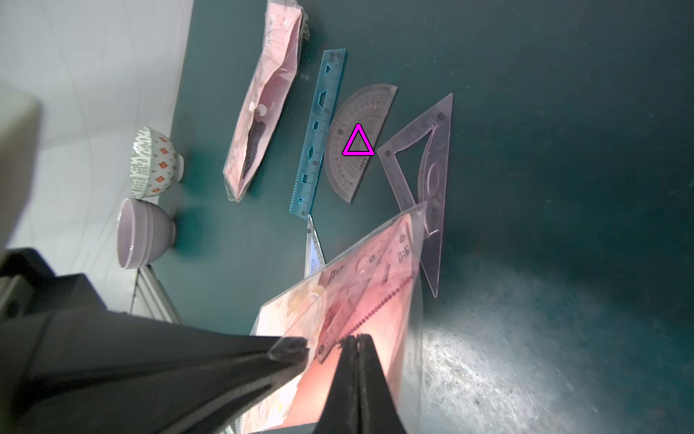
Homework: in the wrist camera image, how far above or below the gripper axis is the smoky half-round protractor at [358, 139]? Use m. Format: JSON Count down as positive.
{"down_m": -0.044}
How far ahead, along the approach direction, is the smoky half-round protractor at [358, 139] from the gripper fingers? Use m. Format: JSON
{"value_m": 0.164}
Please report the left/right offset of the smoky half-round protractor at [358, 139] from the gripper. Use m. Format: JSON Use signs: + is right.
{"right_m": 0.004}
